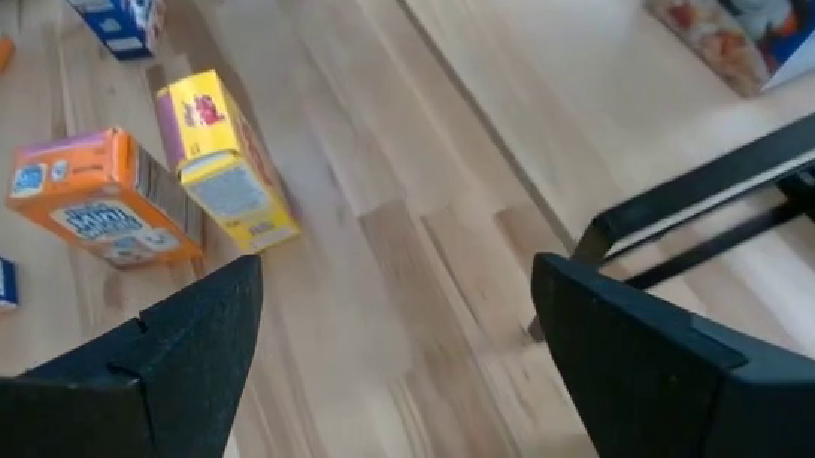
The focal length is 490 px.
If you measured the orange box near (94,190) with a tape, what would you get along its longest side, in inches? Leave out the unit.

5.2

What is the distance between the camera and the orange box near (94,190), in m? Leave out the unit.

0.285

